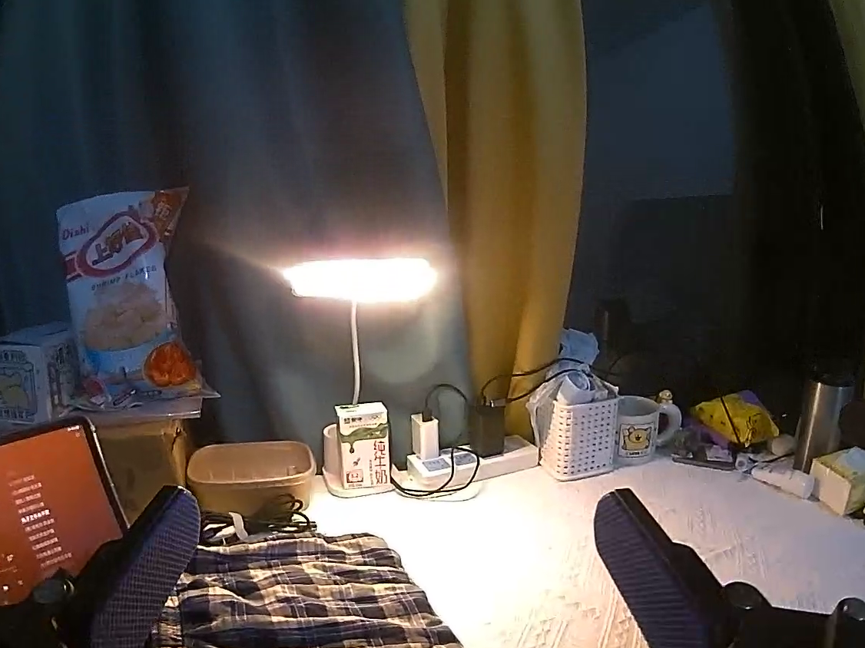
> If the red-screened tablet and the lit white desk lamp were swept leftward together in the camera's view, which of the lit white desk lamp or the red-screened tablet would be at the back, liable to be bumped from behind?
the lit white desk lamp
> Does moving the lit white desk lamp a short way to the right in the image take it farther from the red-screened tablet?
yes
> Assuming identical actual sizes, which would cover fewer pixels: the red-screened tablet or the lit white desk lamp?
the lit white desk lamp
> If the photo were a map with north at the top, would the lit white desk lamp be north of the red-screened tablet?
yes
